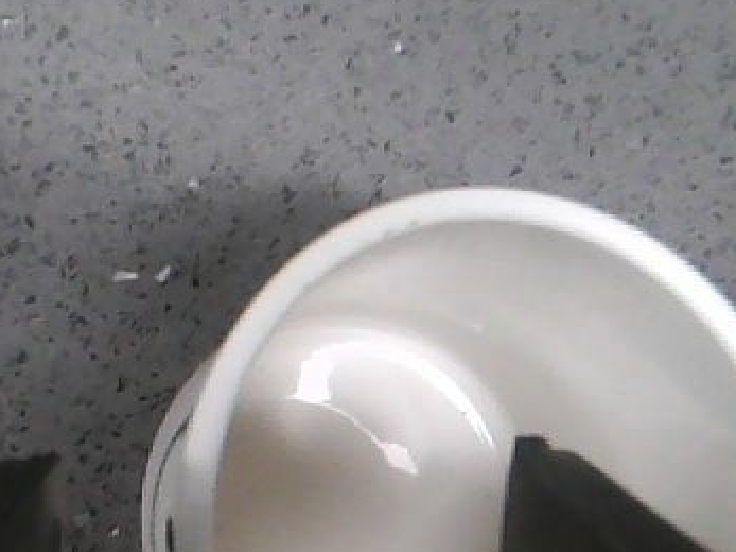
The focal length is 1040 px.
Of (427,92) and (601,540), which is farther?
(427,92)

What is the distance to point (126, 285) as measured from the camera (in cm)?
21.3

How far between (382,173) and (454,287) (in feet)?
0.184

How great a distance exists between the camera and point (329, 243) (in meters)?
0.141

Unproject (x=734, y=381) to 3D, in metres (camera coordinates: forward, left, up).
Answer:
(0.159, -0.054, -0.016)

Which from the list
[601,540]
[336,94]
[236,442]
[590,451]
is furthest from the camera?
[336,94]

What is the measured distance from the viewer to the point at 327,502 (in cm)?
21.7

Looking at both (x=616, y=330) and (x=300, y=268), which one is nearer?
(x=300, y=268)

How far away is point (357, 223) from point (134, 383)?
3.39 inches

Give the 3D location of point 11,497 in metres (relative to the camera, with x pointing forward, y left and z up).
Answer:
(0.098, 0.034, -0.021)

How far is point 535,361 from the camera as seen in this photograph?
7.76 inches

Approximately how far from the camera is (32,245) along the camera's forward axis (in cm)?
20.8

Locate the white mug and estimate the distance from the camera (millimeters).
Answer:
[454, 457], 227 millimeters

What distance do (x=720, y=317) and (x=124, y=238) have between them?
4.65 inches

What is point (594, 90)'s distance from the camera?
0.259 meters

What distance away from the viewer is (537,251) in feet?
0.530

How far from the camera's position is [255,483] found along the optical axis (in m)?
0.213

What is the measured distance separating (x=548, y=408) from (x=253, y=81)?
9.6 centimetres
